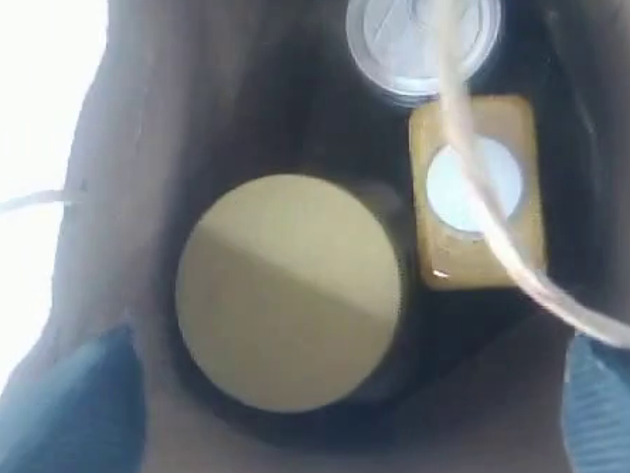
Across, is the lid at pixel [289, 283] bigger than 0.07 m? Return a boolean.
true

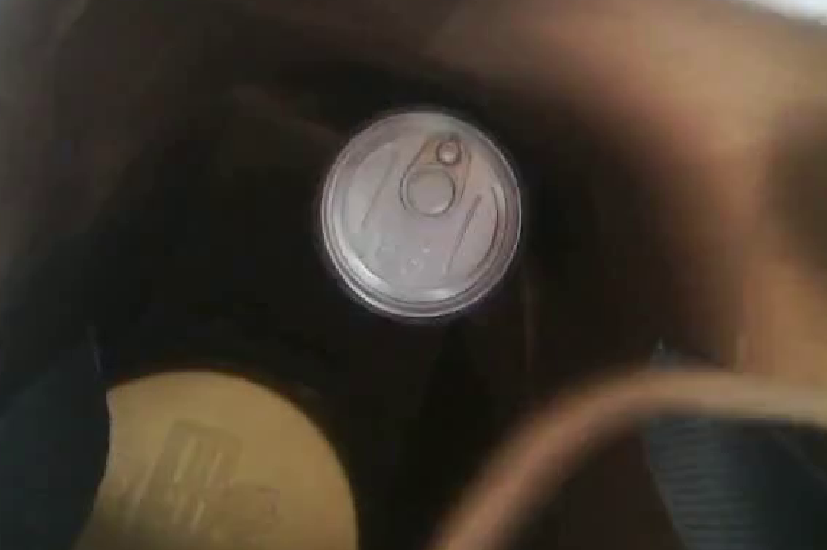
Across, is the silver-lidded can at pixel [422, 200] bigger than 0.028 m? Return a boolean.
true

